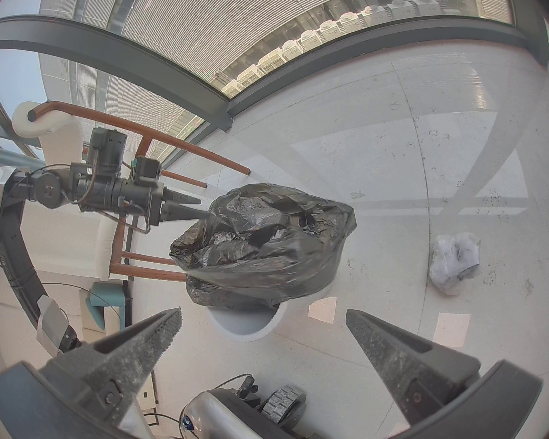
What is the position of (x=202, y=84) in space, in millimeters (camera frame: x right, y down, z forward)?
(-356, -694, 709)

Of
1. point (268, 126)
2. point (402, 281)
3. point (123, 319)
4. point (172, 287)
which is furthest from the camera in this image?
point (123, 319)

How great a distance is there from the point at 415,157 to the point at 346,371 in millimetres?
517

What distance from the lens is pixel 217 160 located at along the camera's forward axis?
1.838ft

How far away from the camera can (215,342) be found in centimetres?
60.9

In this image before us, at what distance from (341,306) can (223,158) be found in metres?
0.57

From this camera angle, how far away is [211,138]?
39.09 inches

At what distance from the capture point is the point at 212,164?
89.6cm

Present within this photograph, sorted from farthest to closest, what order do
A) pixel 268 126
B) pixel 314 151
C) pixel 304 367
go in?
1. pixel 268 126
2. pixel 314 151
3. pixel 304 367

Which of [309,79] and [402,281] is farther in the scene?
[309,79]

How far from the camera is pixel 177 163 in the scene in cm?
132.2

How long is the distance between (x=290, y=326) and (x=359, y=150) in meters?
0.51

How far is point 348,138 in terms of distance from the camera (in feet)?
1.42

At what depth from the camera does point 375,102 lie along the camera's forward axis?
0.40 metres

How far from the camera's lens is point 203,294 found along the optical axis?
27.4 cm

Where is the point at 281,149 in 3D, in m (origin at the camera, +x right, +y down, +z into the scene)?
(0.024, -0.247, 0.587)

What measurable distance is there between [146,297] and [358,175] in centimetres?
199.4

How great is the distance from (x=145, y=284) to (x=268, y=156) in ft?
5.98

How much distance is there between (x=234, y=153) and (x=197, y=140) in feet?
1.76

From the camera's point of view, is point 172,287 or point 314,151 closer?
point 314,151

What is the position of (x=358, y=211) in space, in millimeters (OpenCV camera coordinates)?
(199, -21, 388)

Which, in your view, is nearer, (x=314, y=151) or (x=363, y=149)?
(x=363, y=149)

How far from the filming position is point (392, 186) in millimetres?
346
